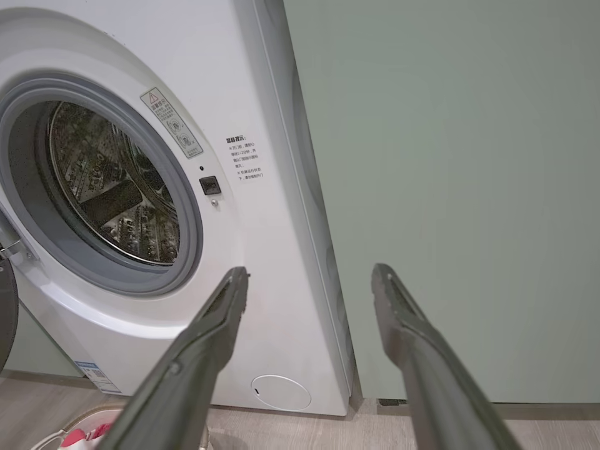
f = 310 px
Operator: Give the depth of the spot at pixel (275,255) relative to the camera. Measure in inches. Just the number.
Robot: 15.2
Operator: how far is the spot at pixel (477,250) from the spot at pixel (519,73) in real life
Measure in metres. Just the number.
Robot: 0.178
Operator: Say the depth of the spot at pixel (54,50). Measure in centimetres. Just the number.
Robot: 33.6
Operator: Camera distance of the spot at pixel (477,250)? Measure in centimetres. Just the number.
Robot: 33.1
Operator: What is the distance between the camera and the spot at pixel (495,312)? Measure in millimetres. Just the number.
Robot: 367
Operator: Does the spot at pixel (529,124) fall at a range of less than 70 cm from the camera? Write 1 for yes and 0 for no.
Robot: 1
